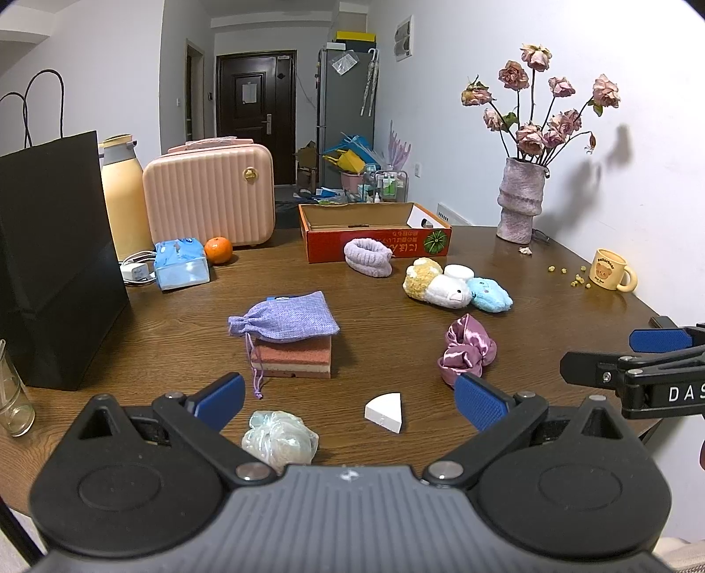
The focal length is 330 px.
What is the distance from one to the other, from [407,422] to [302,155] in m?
4.626

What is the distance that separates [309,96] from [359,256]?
4.596m

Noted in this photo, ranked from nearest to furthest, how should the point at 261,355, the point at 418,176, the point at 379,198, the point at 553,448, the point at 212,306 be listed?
the point at 553,448 < the point at 261,355 < the point at 212,306 < the point at 418,176 < the point at 379,198

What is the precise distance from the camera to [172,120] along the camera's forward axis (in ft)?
8.075

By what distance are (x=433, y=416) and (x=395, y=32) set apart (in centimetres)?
290.9

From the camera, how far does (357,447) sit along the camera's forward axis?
0.314 m

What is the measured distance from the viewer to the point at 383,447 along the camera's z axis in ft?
1.035

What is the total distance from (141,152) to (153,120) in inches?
11.95

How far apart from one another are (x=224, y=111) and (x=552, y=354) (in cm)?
501.8

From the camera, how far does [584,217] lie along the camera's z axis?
79.9 centimetres

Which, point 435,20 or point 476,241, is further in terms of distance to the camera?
point 435,20

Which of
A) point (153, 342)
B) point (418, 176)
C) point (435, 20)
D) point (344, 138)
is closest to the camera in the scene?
point (153, 342)

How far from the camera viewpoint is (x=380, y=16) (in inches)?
92.99

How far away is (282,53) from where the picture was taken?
374.7 centimetres

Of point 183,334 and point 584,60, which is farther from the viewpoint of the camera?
point 584,60

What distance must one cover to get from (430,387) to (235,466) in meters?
0.362

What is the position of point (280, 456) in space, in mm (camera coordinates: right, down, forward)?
(-61, 140, 257)

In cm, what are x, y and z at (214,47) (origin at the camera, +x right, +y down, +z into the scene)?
(-196.1, -354.5, 343.9)

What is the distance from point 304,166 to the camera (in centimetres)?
437.6

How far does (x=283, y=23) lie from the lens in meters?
3.446

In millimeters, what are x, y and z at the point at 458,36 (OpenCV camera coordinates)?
(567, -1354, 1267)

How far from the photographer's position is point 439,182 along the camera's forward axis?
5.937 feet

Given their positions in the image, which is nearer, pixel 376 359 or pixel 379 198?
pixel 376 359
